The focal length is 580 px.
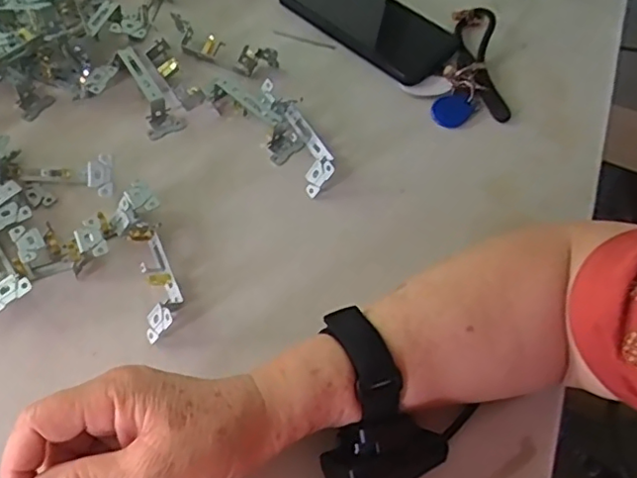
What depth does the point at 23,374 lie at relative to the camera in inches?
13.87

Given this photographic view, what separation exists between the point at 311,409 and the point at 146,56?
0.357 meters

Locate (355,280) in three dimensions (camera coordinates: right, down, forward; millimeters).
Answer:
(25, 32, 444)

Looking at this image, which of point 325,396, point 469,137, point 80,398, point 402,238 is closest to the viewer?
point 80,398

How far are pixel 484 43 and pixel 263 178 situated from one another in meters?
0.270

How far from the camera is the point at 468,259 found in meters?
0.380

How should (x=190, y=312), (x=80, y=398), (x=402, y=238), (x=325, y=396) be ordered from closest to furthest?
(x=80, y=398) < (x=325, y=396) < (x=190, y=312) < (x=402, y=238)

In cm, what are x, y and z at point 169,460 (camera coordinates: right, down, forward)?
(-7.2, 10.7, 26.5)

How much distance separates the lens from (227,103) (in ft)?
1.636

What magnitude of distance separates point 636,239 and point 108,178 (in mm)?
338

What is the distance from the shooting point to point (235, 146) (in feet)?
1.606

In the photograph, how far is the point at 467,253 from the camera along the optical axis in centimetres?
38.6

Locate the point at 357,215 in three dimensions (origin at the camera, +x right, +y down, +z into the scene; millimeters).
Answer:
(28, -18, 475)

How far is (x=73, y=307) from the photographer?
38.8 centimetres

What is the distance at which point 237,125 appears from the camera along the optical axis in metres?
0.499

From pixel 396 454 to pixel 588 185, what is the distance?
313 millimetres

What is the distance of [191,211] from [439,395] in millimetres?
223

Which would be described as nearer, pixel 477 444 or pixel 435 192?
pixel 477 444

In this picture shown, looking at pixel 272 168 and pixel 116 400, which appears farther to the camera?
pixel 272 168

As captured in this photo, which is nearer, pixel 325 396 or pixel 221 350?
pixel 325 396

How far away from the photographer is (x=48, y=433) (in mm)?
264

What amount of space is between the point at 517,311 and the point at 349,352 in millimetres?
103

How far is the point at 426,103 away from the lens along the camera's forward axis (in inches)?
21.56
